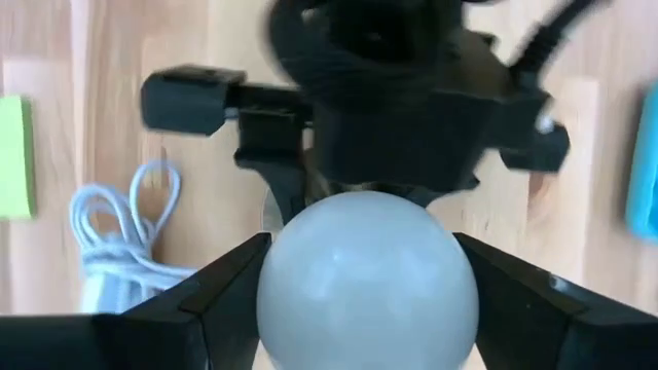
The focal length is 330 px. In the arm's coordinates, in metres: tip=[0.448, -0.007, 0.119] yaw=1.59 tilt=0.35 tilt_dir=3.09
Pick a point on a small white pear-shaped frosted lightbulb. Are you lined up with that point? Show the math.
Small white pear-shaped frosted lightbulb: pixel (368, 289)
Spot straight below the gripper: (363, 243)
Offset right in the image ≈ -0.003 m
Offset up in the image ≈ -0.003 m
Image right, in the arm's axes = (cos(yaw), sin(yaw)) = (cos(1.59), sin(1.59)) = (-0.019, 1.000)
Image up, in the arm's axes = (-sin(yaw), cos(yaw)) = (-1.000, -0.019)
Move = offset right × image right + offset up × image up = -0.003 × (-0.019, 1.000) + (-0.003) × (-1.000, -0.019) = (0.003, -0.003) m
New position = tip + move = (0.448, -0.007) + (0.003, -0.003) = (0.451, -0.010) m
Length of the move = √(0.003² + (-0.003)²) = 0.004 m
Lined up (within 0.02 m)? 0.004 < 0.02, so yes
